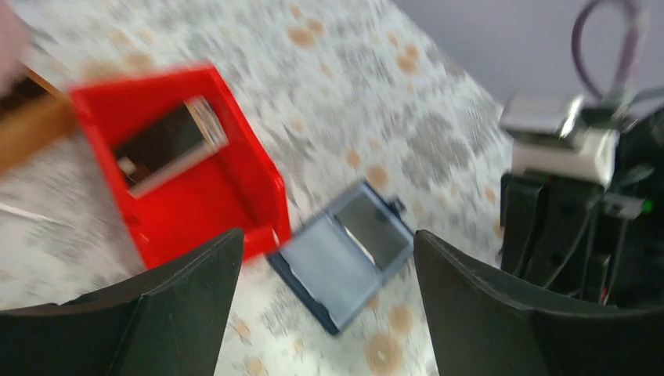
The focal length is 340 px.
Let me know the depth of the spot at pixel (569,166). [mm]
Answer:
213mm or so.
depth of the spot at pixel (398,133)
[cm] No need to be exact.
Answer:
Roughly 49cm from the viewpoint.
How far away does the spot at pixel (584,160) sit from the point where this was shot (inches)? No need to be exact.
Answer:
About 8in.
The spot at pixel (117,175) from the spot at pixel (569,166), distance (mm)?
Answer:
approx 311mm
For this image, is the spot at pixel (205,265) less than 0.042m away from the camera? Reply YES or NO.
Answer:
NO
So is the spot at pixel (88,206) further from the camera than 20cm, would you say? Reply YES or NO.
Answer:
YES
